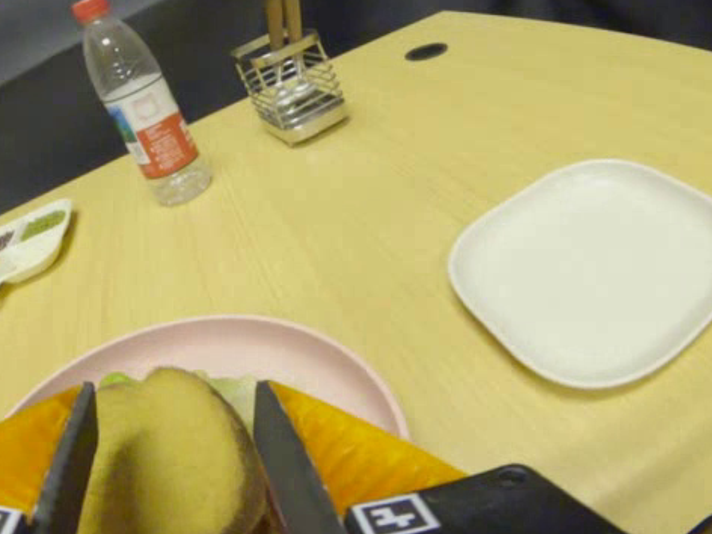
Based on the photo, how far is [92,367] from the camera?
0.230 meters

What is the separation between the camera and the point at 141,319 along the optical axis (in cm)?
30.0

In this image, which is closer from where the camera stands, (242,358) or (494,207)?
(242,358)

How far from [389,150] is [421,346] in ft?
0.748

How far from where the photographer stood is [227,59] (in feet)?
2.314

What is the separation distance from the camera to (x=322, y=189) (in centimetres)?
37.9

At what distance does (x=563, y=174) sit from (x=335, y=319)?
16.6cm

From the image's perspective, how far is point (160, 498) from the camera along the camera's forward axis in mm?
117

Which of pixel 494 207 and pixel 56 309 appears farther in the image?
pixel 56 309

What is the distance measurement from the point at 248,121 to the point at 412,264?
0.418 metres

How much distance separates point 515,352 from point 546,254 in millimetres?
71

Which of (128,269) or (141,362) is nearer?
(141,362)

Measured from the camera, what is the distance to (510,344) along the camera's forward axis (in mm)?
199

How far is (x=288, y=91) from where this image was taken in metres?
0.424

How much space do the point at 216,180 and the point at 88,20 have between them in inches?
8.58

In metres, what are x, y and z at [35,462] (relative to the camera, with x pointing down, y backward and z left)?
(0.058, -0.088, 0.067)

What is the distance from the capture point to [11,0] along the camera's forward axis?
1.621ft

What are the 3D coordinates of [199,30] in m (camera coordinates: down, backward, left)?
(-0.431, -0.659, 0.231)

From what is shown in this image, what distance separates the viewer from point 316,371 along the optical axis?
0.682 feet

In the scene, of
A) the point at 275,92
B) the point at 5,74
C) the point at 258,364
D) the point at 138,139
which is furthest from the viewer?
the point at 5,74

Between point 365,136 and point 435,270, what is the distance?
0.221 m

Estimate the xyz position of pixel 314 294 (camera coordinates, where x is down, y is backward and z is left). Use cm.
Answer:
(1.8, -27.8, 2.3)

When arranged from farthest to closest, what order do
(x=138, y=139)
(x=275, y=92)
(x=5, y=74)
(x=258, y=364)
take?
(x=5, y=74) > (x=275, y=92) > (x=138, y=139) > (x=258, y=364)
